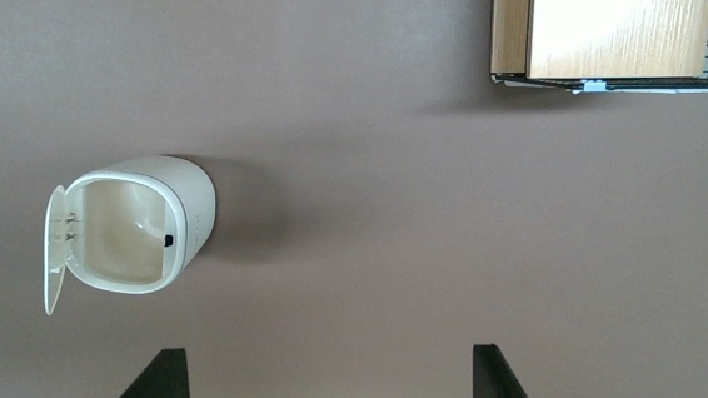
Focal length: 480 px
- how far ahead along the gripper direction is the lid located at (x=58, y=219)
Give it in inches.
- 12.7in
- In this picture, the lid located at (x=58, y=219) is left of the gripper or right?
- Left
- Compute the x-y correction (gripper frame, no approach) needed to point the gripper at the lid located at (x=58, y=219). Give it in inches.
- 11.9in to the left and 1.3in down
